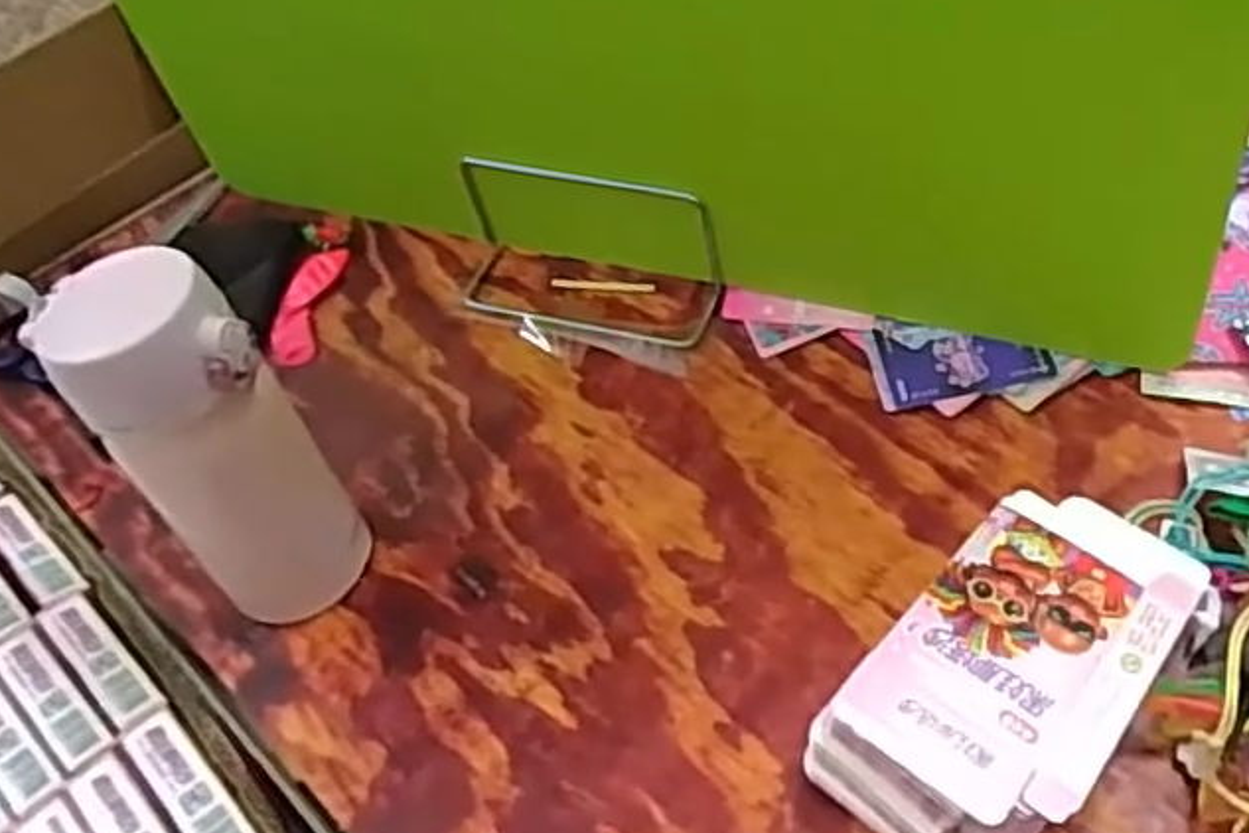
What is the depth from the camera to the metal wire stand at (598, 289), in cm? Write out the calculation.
Edges: (483, 242), (726, 283)
Real span across the line of sight ≈ 13.9 cm
Apparent span = √((726 − 483)² + (283 − 242)²) = 246 px
Focal length ≈ 1180 px
Depth = focal length × real span / apparent span = 1180 × 13.9 / 246 = 66.7 cm
